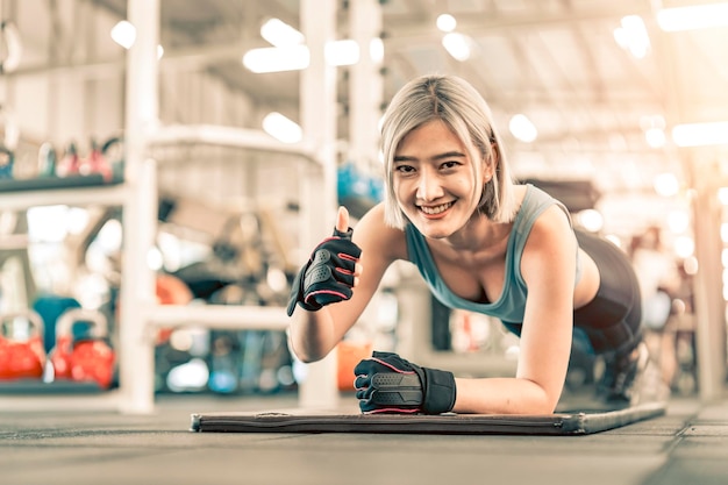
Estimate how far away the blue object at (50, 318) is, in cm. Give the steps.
Edge pixels: (78, 301), (45, 350)
Real size: about 22.6 cm
Size in the image = sqrt((78 - 45)^2 + (350 - 301)^2) = 59 px
Focal length: about 850 px
Distance from the camera = focal length * real size / size in the image = 850 * 22.6 / 59 = 325.6 cm
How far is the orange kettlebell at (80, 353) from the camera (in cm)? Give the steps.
Edge pixels: (82, 308), (82, 381)
Real size: about 25.4 cm
Size in the image = 381 - 308 = 73 px
Distance from the camera = focal length * real size / size in the image = 850 * 25.4 / 73 = 295.8 cm
